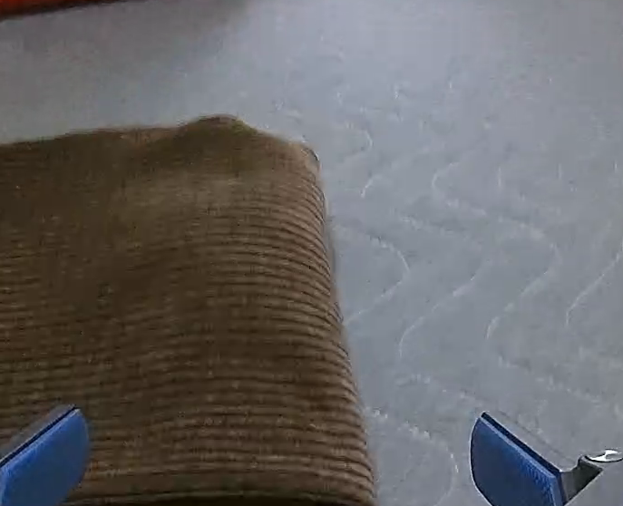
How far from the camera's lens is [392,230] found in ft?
1.604

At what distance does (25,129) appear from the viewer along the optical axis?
0.636m

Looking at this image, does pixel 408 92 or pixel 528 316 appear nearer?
pixel 528 316

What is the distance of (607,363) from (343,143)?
0.965ft

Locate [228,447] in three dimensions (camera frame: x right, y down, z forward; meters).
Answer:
(-0.035, 0.084, 0.285)

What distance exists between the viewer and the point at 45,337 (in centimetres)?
33.2

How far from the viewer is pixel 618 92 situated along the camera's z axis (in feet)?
2.129

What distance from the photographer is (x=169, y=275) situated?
1.145 feet

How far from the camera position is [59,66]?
748mm

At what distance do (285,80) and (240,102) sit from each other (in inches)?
2.37

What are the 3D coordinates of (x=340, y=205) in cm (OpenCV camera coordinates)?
(2.2, -3.6, 51.4)

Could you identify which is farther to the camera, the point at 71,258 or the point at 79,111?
the point at 79,111

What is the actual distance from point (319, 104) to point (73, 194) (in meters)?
0.298

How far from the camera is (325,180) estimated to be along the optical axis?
0.538 metres

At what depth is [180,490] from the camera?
10.71 inches

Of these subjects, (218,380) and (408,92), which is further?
(408,92)

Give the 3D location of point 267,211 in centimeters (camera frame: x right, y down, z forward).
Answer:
(-2.5, -2.3, 38.2)

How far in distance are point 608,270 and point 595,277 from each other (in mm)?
15

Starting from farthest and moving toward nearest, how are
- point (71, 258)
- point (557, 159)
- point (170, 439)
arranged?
1. point (557, 159)
2. point (71, 258)
3. point (170, 439)

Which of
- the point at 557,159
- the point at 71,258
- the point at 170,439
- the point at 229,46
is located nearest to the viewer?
the point at 170,439

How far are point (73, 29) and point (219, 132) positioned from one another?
535 mm

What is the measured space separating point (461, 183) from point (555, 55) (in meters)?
0.292

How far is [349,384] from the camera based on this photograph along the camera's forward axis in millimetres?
329
